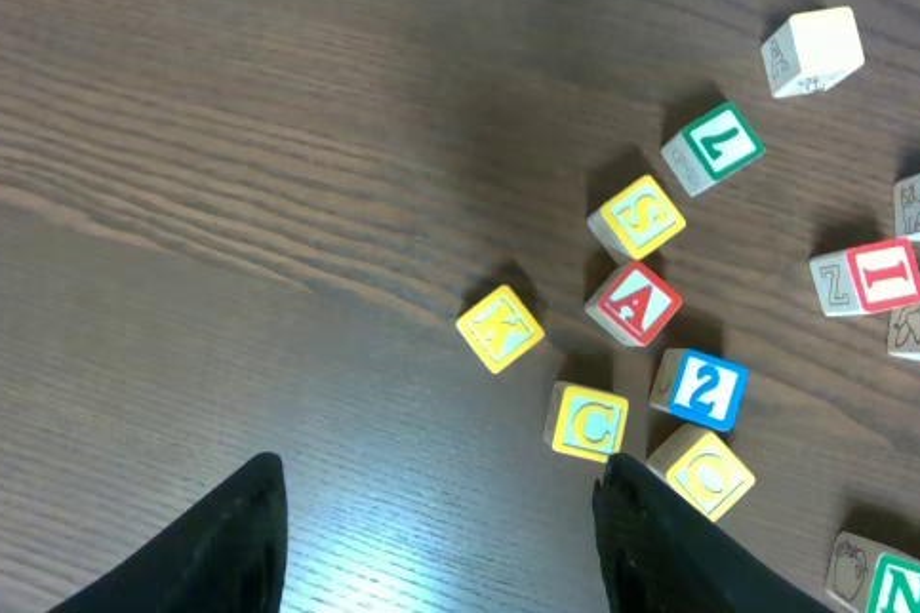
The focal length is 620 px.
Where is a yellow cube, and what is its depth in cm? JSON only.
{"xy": [500, 328], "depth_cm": 28.1}
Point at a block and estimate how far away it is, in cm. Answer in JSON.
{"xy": [814, 48], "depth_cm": 29.1}
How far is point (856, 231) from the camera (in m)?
0.31
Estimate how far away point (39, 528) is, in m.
0.31
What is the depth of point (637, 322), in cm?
28.0
